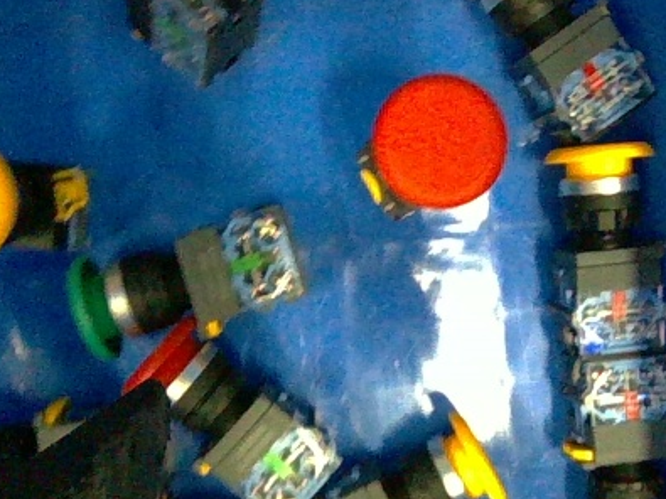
**How far is the yellow button near <476, 461> from my fingertips?**
About 13.6 centimeters

**How far is the red cap near <439, 144> beyond where the jaws currently end, along the gripper axis?**
About 10.3 centimeters

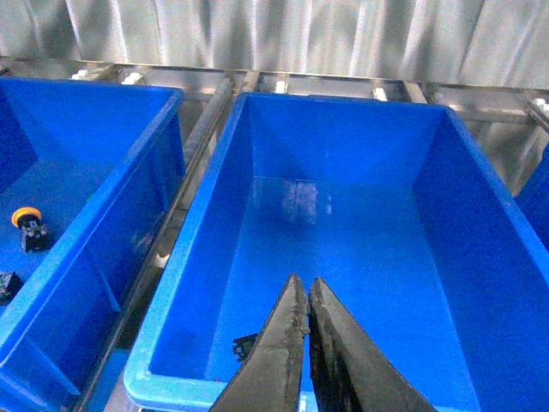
**How far is the box near <179, 258> from my fingertips?**
About 25.1 centimeters

